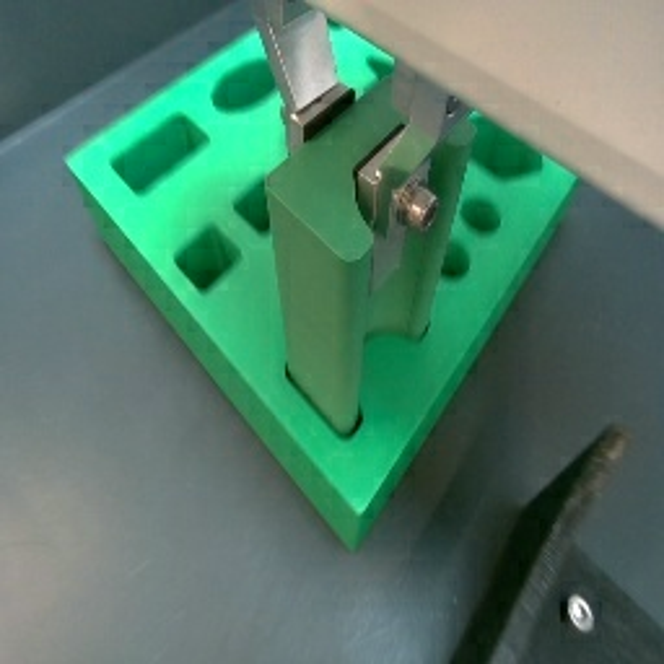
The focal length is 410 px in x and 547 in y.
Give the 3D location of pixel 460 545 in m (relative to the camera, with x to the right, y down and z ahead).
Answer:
(0.065, 0.077, 0.193)

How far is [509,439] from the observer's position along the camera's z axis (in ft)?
0.71

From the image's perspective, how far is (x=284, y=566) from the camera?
188 millimetres

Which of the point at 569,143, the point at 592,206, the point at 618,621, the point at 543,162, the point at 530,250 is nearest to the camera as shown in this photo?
the point at 569,143

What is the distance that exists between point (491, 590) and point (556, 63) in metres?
0.17

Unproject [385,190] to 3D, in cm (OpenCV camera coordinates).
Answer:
(1.7, -3.0, 11.3)

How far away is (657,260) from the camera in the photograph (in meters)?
0.28

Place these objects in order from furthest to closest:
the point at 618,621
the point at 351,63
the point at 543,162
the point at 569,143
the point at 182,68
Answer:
the point at 182,68 → the point at 351,63 → the point at 543,162 → the point at 618,621 → the point at 569,143

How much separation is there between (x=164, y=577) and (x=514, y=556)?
0.15 meters

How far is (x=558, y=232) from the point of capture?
28.4 cm

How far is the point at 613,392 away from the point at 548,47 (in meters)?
0.22

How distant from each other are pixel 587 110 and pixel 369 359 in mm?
126

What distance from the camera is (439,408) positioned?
0.652ft

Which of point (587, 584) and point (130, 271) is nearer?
point (587, 584)

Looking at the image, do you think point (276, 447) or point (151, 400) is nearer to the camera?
point (276, 447)

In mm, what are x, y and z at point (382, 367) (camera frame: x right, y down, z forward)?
(26, 12, 180)

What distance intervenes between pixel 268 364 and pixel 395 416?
5.8 cm

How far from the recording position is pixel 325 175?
12.0cm

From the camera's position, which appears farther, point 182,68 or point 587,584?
point 182,68

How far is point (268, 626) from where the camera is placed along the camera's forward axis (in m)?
0.18

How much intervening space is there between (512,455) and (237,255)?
0.17m

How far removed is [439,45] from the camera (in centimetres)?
7.4

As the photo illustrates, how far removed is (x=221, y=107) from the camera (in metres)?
0.27
